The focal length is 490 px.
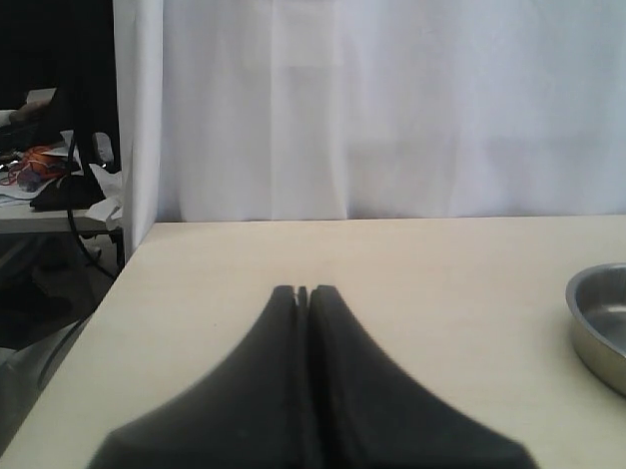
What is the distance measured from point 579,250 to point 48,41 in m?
0.806

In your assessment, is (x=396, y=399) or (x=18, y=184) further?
(x=18, y=184)

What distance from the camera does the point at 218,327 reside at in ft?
1.606

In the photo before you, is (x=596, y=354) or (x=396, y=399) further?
(x=596, y=354)

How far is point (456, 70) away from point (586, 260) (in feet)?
0.906

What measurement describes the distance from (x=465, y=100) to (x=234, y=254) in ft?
1.175

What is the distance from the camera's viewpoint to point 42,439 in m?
0.375

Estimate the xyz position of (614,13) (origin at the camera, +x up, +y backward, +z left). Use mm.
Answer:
(264, -580, -359)

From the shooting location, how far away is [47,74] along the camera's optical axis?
2.650 feet

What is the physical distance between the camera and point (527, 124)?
0.645 meters

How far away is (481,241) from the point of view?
2.068 ft

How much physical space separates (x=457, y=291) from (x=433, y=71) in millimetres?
282

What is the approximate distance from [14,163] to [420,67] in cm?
90.0

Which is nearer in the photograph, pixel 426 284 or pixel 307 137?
pixel 426 284

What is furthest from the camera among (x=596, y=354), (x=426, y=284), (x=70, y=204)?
(x=70, y=204)

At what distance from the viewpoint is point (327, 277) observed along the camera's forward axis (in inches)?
22.19

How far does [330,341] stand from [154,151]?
618 mm

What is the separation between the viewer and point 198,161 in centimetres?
67.5

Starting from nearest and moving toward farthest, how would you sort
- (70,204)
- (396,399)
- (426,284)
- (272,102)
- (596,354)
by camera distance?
(396,399) < (596,354) < (426,284) < (272,102) < (70,204)

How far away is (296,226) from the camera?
69.4 cm

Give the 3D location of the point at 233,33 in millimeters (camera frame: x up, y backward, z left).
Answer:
(249, -601, 99)

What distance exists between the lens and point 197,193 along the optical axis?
2.291 feet

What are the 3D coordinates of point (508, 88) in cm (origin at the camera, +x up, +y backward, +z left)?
(18.7, -62.4, -25.0)
